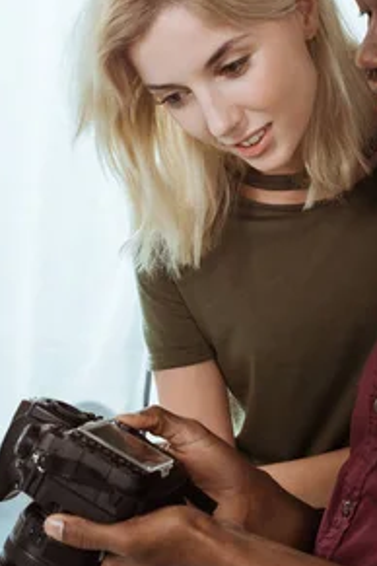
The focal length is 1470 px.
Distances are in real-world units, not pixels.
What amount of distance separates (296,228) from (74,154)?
0.55m

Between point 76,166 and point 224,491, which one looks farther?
point 76,166

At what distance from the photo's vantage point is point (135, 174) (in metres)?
1.50

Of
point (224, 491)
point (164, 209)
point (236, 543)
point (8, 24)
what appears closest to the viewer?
point (236, 543)

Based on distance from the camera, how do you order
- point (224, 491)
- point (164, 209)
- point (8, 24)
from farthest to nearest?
1. point (8, 24)
2. point (164, 209)
3. point (224, 491)

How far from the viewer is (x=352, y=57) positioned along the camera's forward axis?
1.43 metres

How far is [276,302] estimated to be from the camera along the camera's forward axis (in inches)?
54.1

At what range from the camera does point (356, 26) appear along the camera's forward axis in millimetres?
1925

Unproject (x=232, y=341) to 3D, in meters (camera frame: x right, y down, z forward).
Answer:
(0.04, 0.06, 1.41)

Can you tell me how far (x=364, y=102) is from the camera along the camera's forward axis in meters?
1.43

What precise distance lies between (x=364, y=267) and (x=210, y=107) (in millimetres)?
206

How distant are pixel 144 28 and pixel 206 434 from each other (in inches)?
15.4

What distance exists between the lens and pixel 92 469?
101 centimetres

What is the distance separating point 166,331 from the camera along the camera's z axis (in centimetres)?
144

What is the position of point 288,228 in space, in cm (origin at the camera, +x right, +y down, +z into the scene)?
(10, -5, 140)

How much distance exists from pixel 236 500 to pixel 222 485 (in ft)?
0.05

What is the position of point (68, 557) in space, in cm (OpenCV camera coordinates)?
(-8, 19, 104)

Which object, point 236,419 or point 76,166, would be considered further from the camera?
point 76,166

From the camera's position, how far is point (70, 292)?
1900mm

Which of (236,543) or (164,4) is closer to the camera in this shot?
(236,543)

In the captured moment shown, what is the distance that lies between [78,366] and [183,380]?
499 millimetres

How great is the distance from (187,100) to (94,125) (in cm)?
14

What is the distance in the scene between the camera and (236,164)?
1.46 metres
